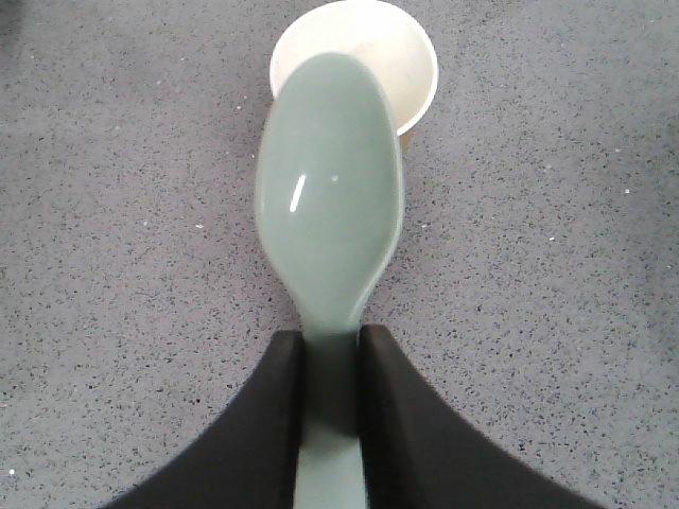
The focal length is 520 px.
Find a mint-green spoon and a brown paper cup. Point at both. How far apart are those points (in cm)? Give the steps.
Mint-green spoon: at (328, 202), depth ≈ 13.6 cm
Brown paper cup: at (408, 57), depth ≈ 29.6 cm
Offset in the image plane ≈ 10.1 cm
Depth offset = 29.6 − 13.6 = 16.0 cm
Distance = √(offset in the image plane² + depth offset²) = √(10.1² + 16.0²) = 18.9 cm
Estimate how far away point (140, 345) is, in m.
0.36
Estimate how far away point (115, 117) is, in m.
0.42
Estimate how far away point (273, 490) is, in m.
0.06
